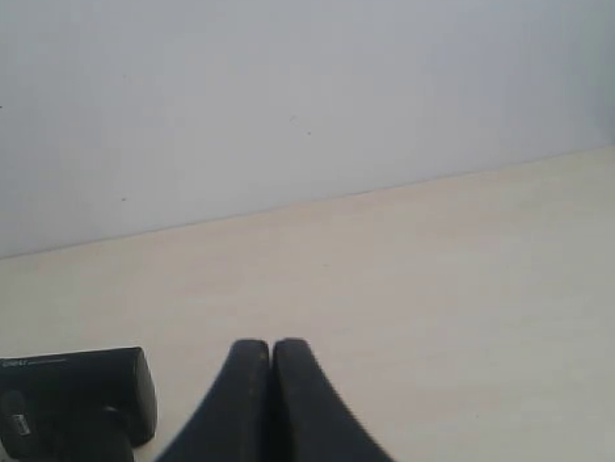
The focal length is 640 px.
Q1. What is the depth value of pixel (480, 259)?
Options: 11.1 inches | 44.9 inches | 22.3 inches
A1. 22.3 inches

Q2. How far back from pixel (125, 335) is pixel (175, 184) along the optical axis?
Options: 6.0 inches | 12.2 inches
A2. 6.0 inches

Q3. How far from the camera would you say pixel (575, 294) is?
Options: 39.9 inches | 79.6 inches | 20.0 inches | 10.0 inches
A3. 20.0 inches

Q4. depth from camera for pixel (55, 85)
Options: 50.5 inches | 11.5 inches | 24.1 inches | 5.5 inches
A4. 24.1 inches

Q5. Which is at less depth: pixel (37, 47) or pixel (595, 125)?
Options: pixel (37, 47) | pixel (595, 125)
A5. pixel (37, 47)

